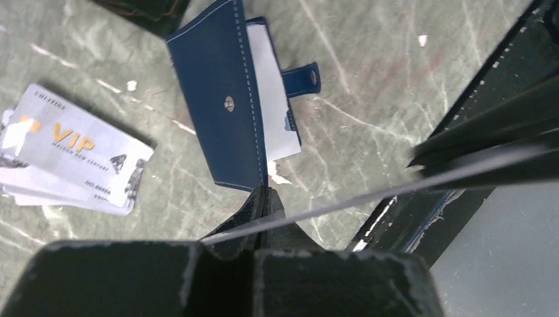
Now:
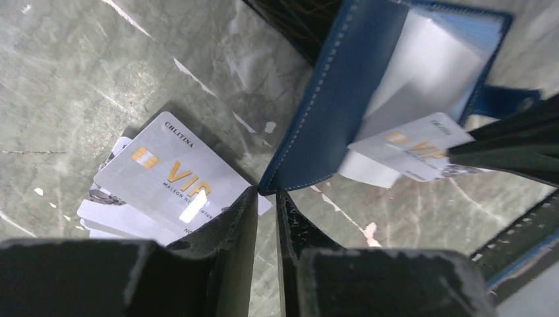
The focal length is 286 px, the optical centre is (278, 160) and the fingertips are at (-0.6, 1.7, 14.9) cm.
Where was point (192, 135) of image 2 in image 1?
[61, 100]
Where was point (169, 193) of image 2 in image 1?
[61, 151]
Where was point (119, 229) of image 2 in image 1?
[33, 189]
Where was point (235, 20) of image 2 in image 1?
[66, 5]
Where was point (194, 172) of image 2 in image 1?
[75, 129]
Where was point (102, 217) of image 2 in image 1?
[15, 180]
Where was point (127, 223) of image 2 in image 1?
[36, 182]
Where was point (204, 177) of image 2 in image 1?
[85, 133]
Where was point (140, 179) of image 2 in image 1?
[32, 142]
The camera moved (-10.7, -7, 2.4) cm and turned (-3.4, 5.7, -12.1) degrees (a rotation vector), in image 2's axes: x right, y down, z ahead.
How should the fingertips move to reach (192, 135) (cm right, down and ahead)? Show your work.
Match in image 1: (61, 100)
Lens distortion: small
Without the rotation = (61, 100) rotated by (3.4, -5.7, 12.1) degrees = (29, 24)
Parallax in x = 29 − 192 = -163 px
Pixels from centre = 29 − 278 = -249 px
Depth = (focal length × move right − pixels from centre × move ahead) ÷ parallax = (286 × (-10.7) − (-249) × 2.4) ÷ (-163) = (-3060.2 − (-597.6)) ÷ (-163) = -2462.6 ÷ (-163) = 15.1 cm
Right of the camera = (x − centre x) × depth ÷ focal length = (192 − 278) × 15.1 ÷ 286 = -4.5 cm
Down from the camera = (y − centre y) × depth ÷ focal length = (135 − 160) × 15.1 ÷ 286 = -1.3 cm
Offset = (right, down, depth) − fingertips = (-4.5, -1.3, 15.1) − (-0.6, 1.7, 14.9) = (-3.9, -3.0, 0.2) cm
Between the fingers? no
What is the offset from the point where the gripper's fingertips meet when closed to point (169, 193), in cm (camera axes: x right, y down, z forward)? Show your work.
Match in image 1: (61, 151)
Lens distortion: small
Without the rotation = (61, 151) rotated by (3.4, -5.7, 12.1) degrees = (20, 80)
Parallax in x = 20 − 169 = -149 px
Pixels from centre = 20 − 278 = -258 px
Depth = (focal length × move right − pixels from centre × move ahead) ÷ parallax = (286 × (-10.7) − (-258) × 2.4) ÷ (-149) = (-3060.2 − (-619.2)) ÷ (-149) = -2441 ÷ (-149) = 16.4 cm
Right of the camera = (x − centre x) × depth ÷ focal length = (169 − 278) × 16.4 ÷ 286 = -6.3 cm
Down from the camera = (y − centre y) × depth ÷ focal length = (193 − 160) × 16.4 ÷ 286 = 1.9 cm
Offset = (right, down, depth) − fingertips = (-6.3, 1.9, 16.4) − (-0.6, 1.7, 14.9) = (-5.7, 0.2, 1.5) cm
Between the fingers? no
